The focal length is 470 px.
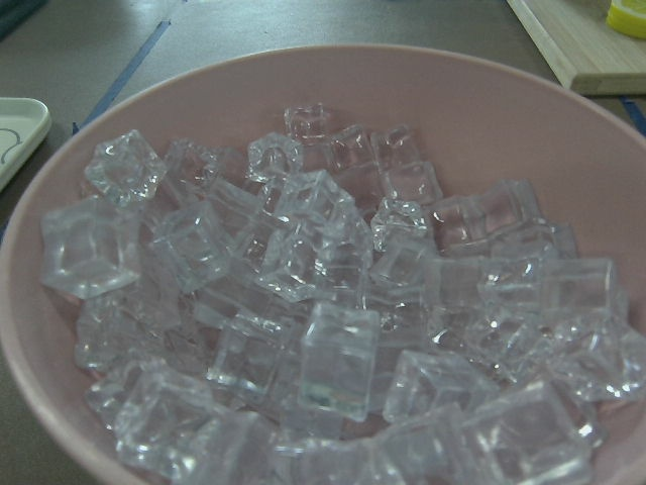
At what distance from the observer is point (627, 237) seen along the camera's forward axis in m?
0.16

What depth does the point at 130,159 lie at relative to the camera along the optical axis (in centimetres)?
18.2

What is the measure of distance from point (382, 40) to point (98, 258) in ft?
1.20

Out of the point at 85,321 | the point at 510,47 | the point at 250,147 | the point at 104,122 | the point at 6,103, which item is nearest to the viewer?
the point at 85,321

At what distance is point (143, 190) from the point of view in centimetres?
18.3

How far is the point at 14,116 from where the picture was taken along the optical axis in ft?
1.15

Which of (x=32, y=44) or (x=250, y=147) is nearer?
(x=250, y=147)

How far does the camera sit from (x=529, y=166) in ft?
0.67

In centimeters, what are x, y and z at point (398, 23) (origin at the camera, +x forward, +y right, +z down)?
(45.6, 7.2, -21.5)

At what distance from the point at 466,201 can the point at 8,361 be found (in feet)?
0.56

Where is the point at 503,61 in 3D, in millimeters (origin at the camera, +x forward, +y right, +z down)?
(399, 153, -157)

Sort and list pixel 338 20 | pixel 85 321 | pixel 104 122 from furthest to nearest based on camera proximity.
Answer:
pixel 338 20, pixel 104 122, pixel 85 321

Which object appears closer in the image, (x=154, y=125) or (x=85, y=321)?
(x=85, y=321)

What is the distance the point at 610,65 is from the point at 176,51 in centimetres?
36.3

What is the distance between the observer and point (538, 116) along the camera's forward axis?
0.20 meters

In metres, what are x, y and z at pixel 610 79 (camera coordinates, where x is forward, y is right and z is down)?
(0.350, 0.215, -0.124)

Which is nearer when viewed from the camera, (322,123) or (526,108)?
(526,108)

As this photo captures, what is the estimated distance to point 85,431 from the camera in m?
0.10

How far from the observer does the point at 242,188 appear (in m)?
0.22

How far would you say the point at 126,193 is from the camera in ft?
0.58

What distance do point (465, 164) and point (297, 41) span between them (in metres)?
0.28

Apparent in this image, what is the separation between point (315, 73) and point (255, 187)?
0.06m

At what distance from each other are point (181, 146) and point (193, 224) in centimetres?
4.5
